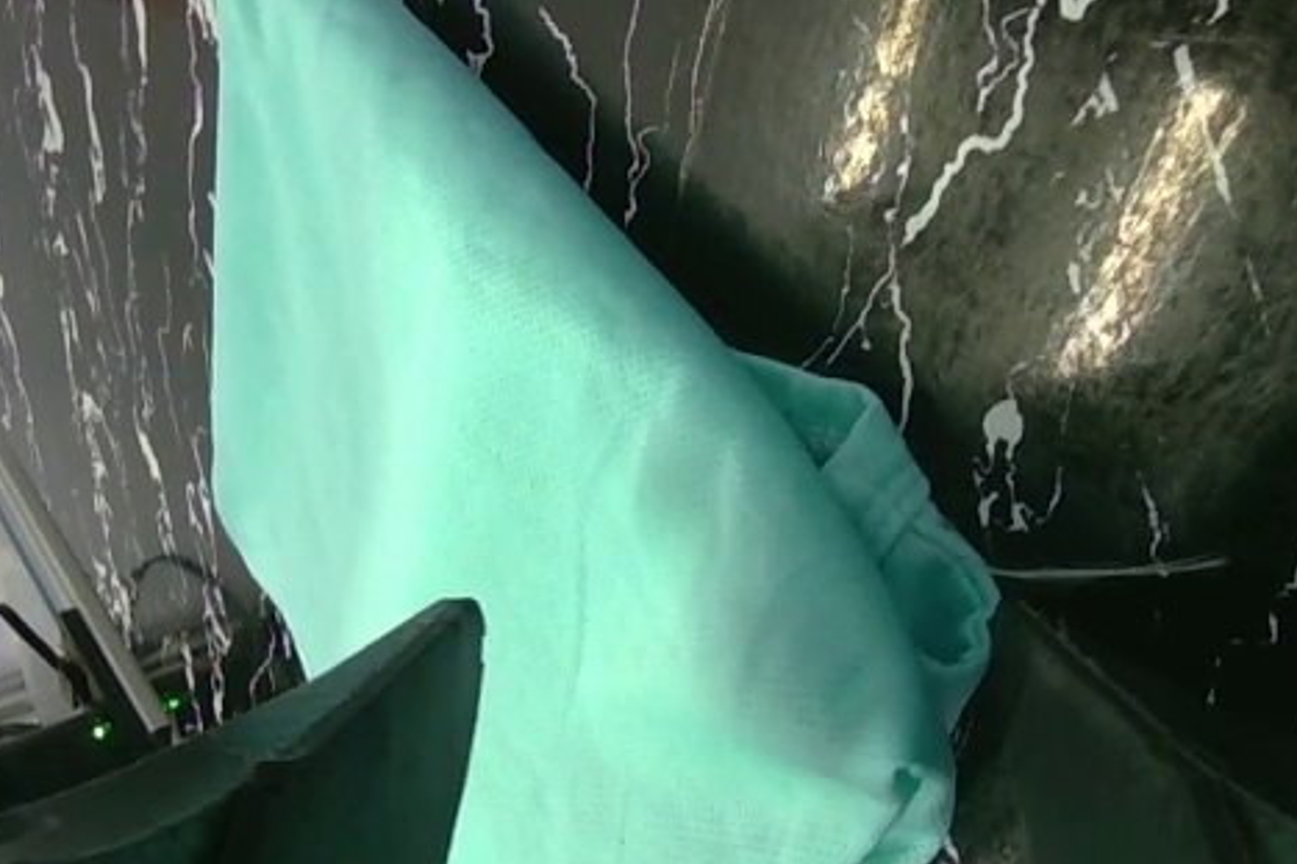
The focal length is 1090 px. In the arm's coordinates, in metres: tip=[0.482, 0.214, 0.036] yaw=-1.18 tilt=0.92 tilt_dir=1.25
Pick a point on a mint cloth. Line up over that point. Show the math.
Mint cloth: pixel (473, 404)
Where the gripper would land: (744, 616)
Error right in the picture ≈ -0.065 m
Error up in the picture ≈ 0.019 m
Picture right, in the arm's axes = (cos(yaw), sin(yaw)) = (cos(-1.18), sin(-1.18)) = (0.381, -0.925)
Picture up, in the arm's axes = (-sin(yaw), cos(yaw)) = (0.925, 0.381)
Move = error right * picture right + error up * picture up = -0.065 * (0.381, -0.925) + 0.019 * (0.925, 0.381) = (-0.007, 0.067) m
Goal = tip + move = (0.482, 0.214) + (-0.007, 0.067) = (0.475, 0.281) m
Distance to move = sqrt((-0.007)^2 + 0.067^2) = 0.067 m
Already lined up (within 0.02 m)? 0.067 >= 0.02, so no
